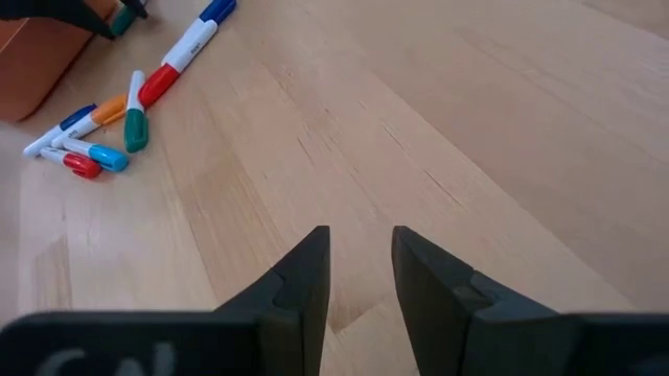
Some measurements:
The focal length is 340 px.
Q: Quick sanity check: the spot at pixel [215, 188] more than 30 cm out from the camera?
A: no
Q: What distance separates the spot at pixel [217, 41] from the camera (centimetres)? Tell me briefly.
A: Seen from the camera, the spot at pixel [217, 41] lies at a depth of 27.0 cm.
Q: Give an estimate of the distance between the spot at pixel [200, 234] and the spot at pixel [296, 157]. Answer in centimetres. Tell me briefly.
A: Straight-line distance, the spot at pixel [200, 234] to the spot at pixel [296, 157]: 7.0 cm.
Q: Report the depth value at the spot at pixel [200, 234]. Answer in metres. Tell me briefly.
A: The depth of the spot at pixel [200, 234] is 0.193 m.
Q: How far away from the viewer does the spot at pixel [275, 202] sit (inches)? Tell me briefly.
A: The estimated depth of the spot at pixel [275, 202] from the camera is 7.2 in.
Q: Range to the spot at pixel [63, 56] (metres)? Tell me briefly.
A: In camera coordinates, the spot at pixel [63, 56] has a depth of 0.343 m.
